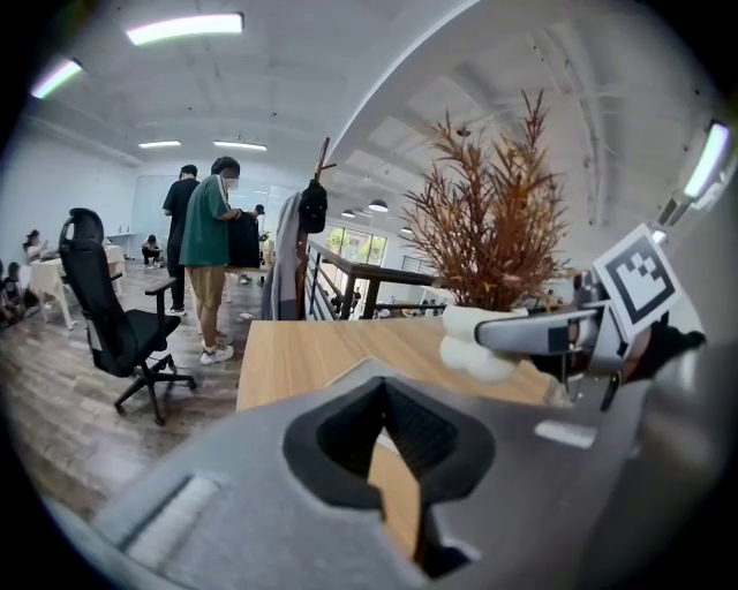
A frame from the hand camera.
### Depth estimate for the surface at (263, 183), please. In feet, please.
12.2 feet

### Looking at this photo, what's the depth of the surface at (396, 163)? In feet, please.
13.5 feet

### What's the additional depth of the surface at (341, 149) compared with the surface at (362, 130)? In feet, please.
1.2 feet

### Given the surface at (266, 340) and the surface at (399, 255), return the one closer to the camera.
The surface at (266, 340)

### At what distance from the camera does the surface at (381, 153) appear? In feet, please.
12.4 feet

